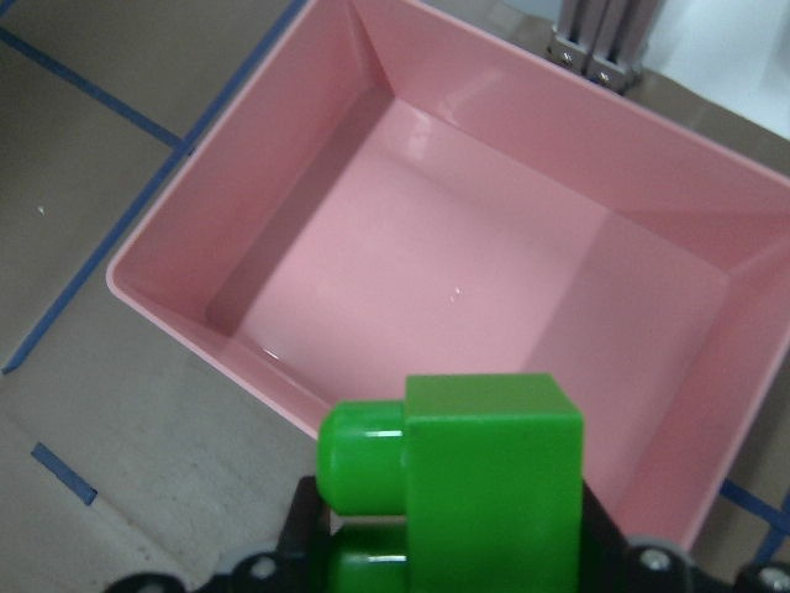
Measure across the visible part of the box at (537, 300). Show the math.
Actual size ≈ 32.3 cm
Edges: (205, 141), (758, 407)
Size in the image = √((758 - 205)² + (407 - 141)²) = 614 px
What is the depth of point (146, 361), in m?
0.416
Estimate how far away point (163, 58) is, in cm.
48.5
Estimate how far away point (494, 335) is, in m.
0.391
